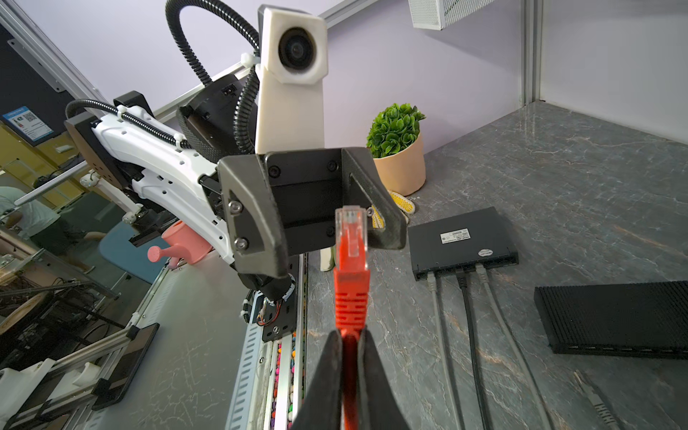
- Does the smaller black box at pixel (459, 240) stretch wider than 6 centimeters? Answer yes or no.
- Yes
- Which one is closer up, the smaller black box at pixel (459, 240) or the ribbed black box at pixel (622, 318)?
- The ribbed black box
